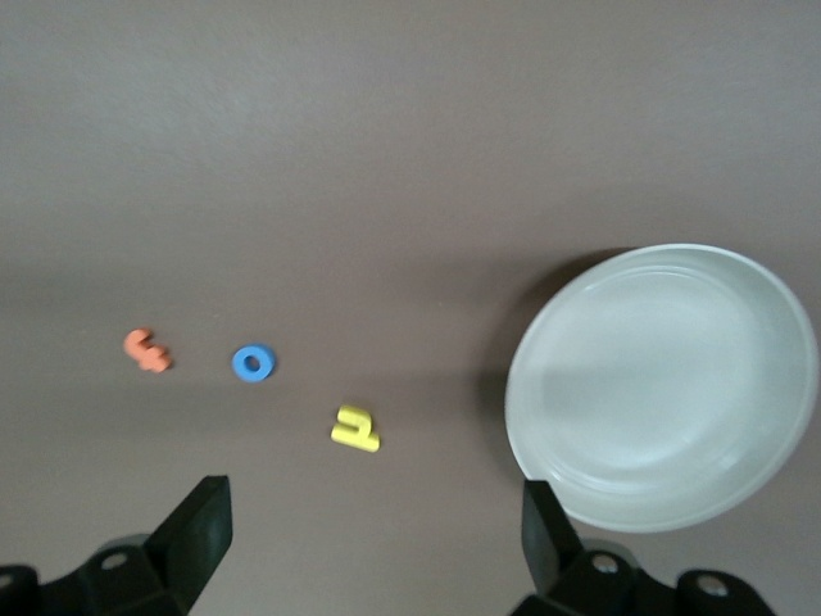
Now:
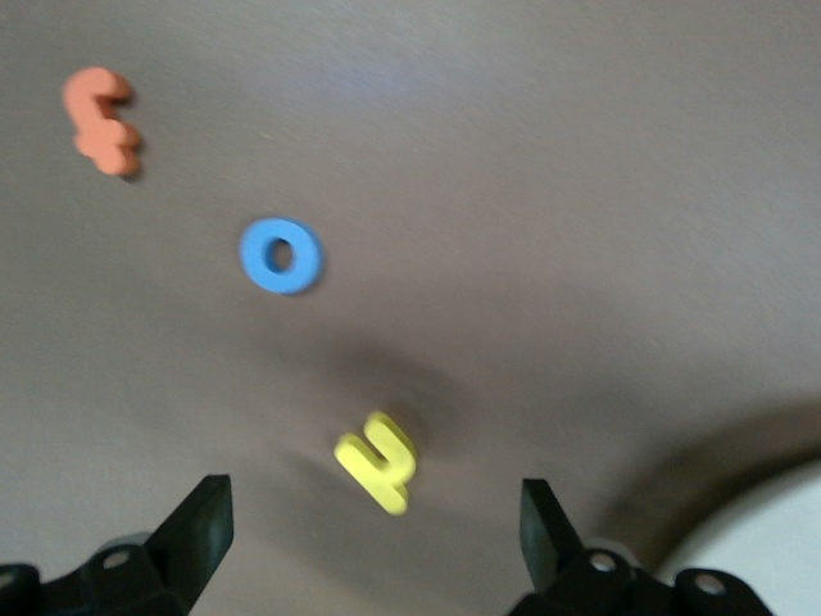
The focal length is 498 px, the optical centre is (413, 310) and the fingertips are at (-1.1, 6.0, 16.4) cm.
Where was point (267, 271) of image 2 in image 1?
[251, 373]
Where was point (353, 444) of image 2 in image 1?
[337, 428]
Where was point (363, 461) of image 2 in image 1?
[346, 433]
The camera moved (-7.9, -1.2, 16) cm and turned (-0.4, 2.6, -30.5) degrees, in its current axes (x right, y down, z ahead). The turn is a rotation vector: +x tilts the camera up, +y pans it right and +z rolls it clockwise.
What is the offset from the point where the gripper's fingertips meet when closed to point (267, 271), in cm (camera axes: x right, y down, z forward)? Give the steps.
In image 1: (251, 373)
Lens distortion: small
Without the rotation = (251, 373) rotated by (0.4, -2.6, 30.5) degrees = (218, 272)
Disparity in x = 218 - 267 = -49 px
Pixels from centre = 218 - 413 = -195 px
Depth = (focal length * move right - pixels from centre * move ahead) / disparity = (498 * (-7.9) - (-195) * 16) / (-49) = (-3934.2 - (-3120)) / (-49) = -814.2 / (-49) = 16.6 cm
Right of the camera = (x - centre x) * depth / focal length = (267 - 413) * 16.6 / 498 = -4.9 cm
Down from the camera = (y - centre y) * depth / focal length = (271 - 310) * 16.6 / 498 = -1.3 cm
Offset = (right, down, depth) - fingertips = (-4.9, -1.3, 16.6) - (-1.1, 6.0, 16.4) = (-3.8, -7.3, 0.2) cm
Between the fingers? no
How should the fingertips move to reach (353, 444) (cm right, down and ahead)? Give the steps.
In image 1: (337, 428)
Lens distortion: small
Without the rotation = (337, 428) rotated by (0.4, -2.6, 30.5) degrees = (266, 364)
Disparity in x = 266 - 353 = -87 px
Pixels from centre = 266 - 413 = -147 px
Depth = (focal length * move right - pixels from centre * move ahead) / disparity = (498 * (-7.9) - (-147) * 16) / (-87) = (-3934.2 - (-2352)) / (-87) = -1582.2 / (-87) = 18.2 cm
Right of the camera = (x - centre x) * depth / focal length = (353 - 413) * 18.2 / 498 = -2.2 cm
Down from the camera = (y - centre y) * depth / focal length = (444 - 310) * 18.2 / 498 = 4.9 cm
Offset = (right, down, depth) - fingertips = (-2.2, 4.9, 18.2) - (-1.1, 6.0, 16.4) = (-1.1, -1.1, 1.8) cm
Between the fingers? no
